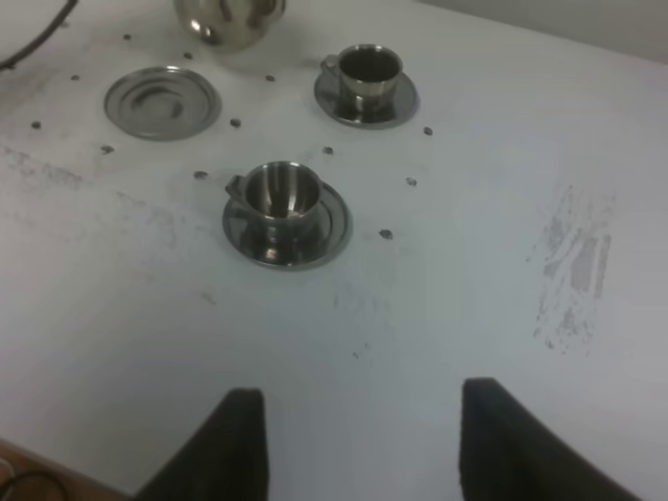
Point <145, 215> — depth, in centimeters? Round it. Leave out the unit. 48
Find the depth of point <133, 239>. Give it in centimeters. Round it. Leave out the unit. 47
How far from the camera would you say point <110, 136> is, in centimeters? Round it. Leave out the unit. 54
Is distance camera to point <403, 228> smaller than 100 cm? yes
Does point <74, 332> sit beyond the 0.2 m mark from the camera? yes
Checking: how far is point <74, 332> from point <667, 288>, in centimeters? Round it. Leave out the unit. 41
